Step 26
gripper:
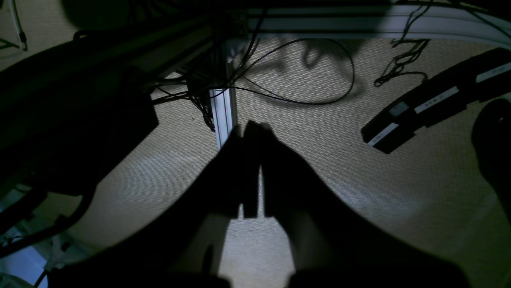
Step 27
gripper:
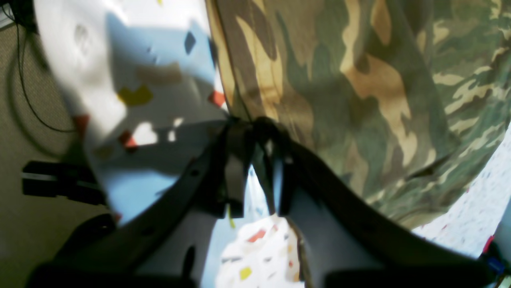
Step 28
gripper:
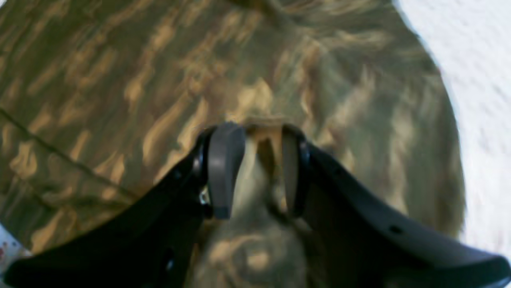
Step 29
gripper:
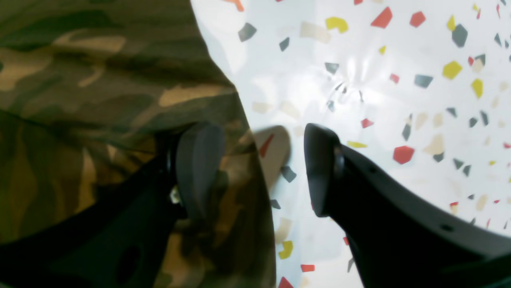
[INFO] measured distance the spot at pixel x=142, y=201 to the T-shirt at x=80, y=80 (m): 0.07
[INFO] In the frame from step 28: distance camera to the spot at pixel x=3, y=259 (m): 0.19
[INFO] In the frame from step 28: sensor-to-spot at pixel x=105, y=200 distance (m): 0.22
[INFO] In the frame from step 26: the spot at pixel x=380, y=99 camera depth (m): 0.59
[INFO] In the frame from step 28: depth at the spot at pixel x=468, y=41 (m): 0.26
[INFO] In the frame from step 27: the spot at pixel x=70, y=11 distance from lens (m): 0.08
